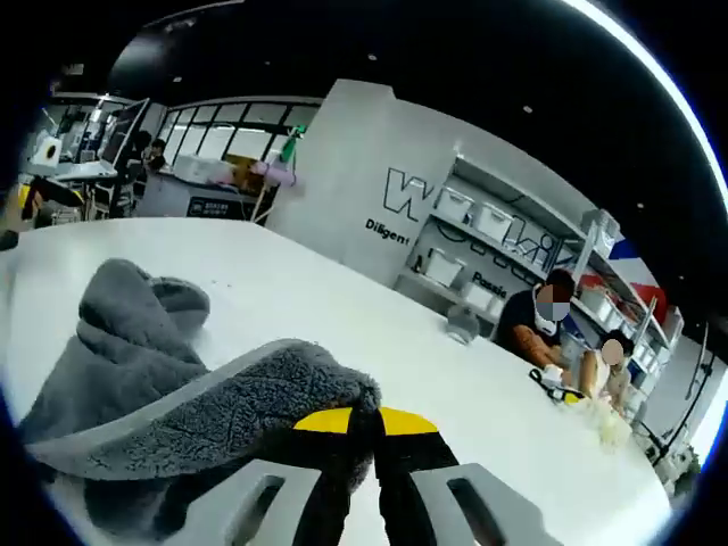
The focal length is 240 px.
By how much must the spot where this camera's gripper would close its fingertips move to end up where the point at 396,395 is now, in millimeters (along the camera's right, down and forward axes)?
(35, 96, 203)

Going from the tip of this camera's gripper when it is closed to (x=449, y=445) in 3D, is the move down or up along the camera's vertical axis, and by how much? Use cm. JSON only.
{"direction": "down", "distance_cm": 15.0}

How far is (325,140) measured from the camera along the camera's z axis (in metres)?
2.268

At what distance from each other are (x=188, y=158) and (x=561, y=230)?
3.602m

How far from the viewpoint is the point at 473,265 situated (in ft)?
7.701

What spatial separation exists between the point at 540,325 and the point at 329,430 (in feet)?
4.406

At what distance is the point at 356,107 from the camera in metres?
2.127

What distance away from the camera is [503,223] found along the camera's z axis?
5.276 ft

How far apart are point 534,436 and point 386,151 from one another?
2.661m

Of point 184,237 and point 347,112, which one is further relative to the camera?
point 347,112

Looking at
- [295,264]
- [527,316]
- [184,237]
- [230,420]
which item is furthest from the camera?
[527,316]

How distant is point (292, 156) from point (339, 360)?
2.341 metres

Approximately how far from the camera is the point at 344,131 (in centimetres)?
222.5

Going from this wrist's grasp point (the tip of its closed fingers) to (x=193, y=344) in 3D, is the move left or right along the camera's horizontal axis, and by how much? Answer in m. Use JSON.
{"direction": "left", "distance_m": 0.222}

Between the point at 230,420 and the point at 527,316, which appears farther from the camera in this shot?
the point at 527,316

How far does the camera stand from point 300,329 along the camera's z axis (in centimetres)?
38.9

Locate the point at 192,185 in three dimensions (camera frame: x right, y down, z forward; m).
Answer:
(-1.475, -0.917, 1.502)

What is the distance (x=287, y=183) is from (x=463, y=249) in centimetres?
192.1

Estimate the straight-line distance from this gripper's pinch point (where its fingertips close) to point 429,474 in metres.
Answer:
0.074

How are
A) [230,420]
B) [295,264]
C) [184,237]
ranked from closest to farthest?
[230,420]
[184,237]
[295,264]

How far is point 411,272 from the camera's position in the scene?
1.928 metres

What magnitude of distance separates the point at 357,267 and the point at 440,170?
1.421m

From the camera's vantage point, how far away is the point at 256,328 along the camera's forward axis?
333 mm

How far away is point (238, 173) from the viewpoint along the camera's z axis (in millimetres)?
2083

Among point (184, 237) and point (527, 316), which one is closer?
point (184, 237)

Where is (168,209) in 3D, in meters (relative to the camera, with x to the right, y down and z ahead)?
(-1.833, -0.778, 1.573)

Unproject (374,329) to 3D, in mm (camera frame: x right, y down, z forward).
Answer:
(21, 80, 521)
